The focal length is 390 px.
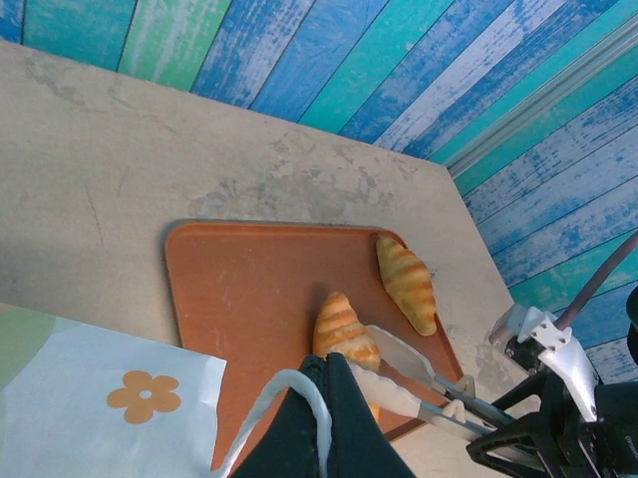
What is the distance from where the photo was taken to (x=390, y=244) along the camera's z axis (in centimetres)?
56.6

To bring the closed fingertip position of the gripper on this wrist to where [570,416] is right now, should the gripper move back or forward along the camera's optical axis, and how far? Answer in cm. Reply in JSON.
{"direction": "forward", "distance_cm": 16.7}

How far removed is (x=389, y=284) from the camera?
1.771ft

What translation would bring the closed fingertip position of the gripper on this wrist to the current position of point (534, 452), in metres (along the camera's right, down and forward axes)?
(0.157, 0.124, 0.189)

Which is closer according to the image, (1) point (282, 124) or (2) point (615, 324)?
(1) point (282, 124)

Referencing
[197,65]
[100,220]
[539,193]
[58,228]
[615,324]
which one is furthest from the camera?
[539,193]

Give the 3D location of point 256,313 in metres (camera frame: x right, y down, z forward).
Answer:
(-0.067, 0.077, 0.408)

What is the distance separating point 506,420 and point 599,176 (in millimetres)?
605

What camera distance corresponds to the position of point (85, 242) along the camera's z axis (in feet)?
1.12

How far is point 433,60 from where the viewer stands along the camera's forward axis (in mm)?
640

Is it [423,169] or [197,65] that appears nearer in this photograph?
[197,65]

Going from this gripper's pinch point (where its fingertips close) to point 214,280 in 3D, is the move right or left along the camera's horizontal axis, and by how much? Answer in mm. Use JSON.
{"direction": "left", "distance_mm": 109}

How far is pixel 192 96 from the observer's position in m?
0.52

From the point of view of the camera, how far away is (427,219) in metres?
0.73

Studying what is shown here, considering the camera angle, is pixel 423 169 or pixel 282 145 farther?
pixel 423 169

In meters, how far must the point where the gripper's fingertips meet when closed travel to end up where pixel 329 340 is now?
0.32

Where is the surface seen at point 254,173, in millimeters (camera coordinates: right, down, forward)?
(-88, -87, 517)

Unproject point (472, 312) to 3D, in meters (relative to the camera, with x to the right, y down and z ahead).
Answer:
(0.258, 0.124, 0.662)

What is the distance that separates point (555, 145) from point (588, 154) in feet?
0.21

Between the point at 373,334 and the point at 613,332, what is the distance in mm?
552

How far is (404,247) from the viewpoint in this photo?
2.035ft

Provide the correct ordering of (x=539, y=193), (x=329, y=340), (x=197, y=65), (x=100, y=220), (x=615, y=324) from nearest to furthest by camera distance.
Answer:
(x=100, y=220) → (x=329, y=340) → (x=197, y=65) → (x=615, y=324) → (x=539, y=193)

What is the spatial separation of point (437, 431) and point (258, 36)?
1.817 ft

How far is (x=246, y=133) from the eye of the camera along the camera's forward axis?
54.8cm

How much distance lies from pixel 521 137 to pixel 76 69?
82.4 cm

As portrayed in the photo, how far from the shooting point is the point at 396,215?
2.206ft

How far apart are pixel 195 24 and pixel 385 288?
416 mm
